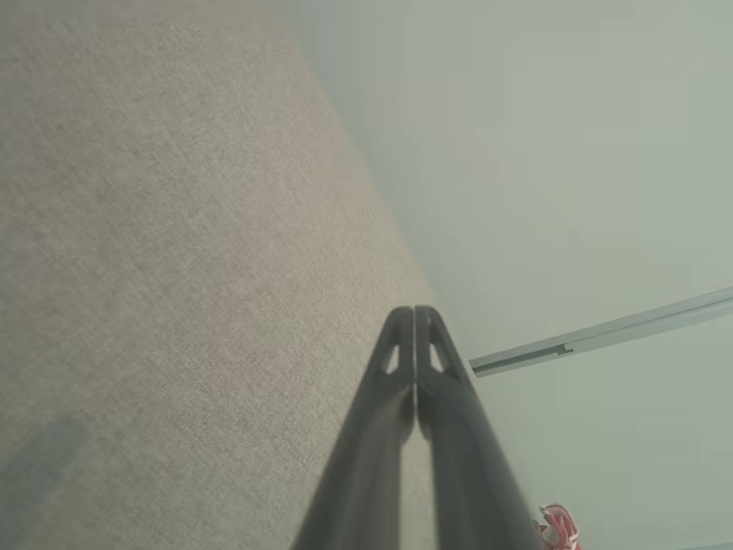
Query: What's the distance from my viewpoint to point (10, 407)?
Result: 133 millimetres
Query: Estimate the camera's range to point (12, 10).
Result: 160 millimetres
Query: Is point (512, 30) nearer the camera than point (17, 135) is? (yes/no)
Result: No
